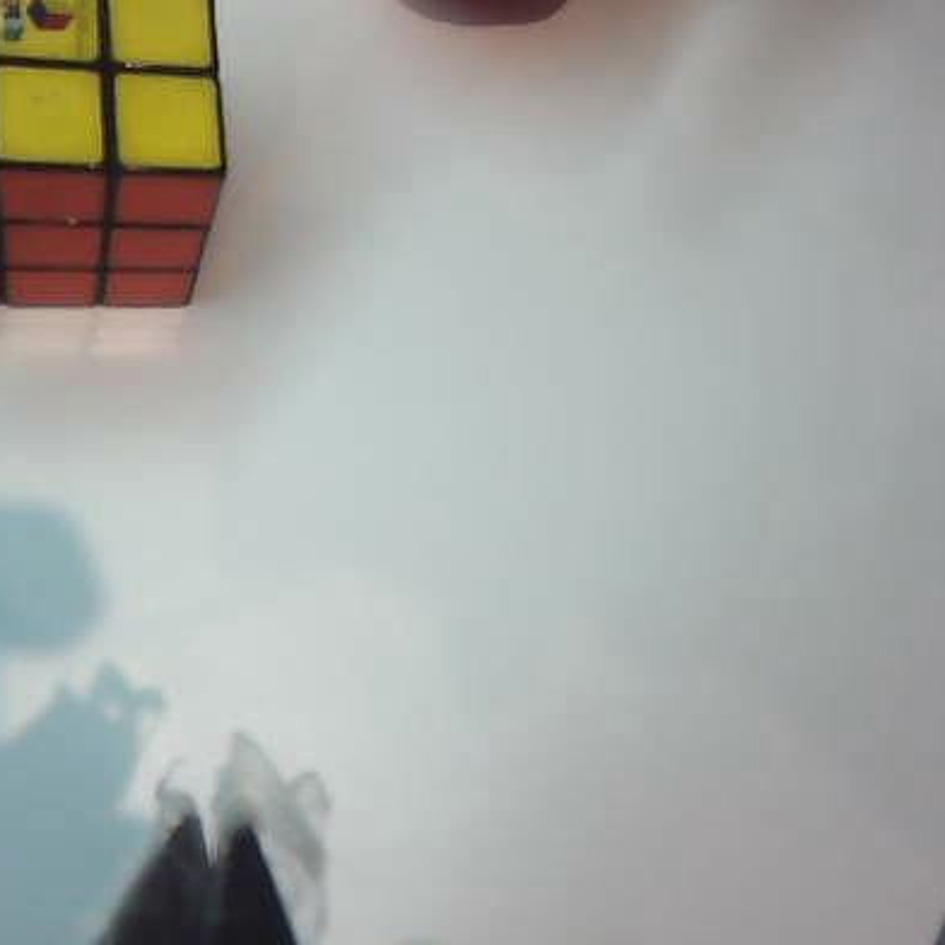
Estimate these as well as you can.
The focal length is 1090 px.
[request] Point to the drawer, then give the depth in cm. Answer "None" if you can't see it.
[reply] None
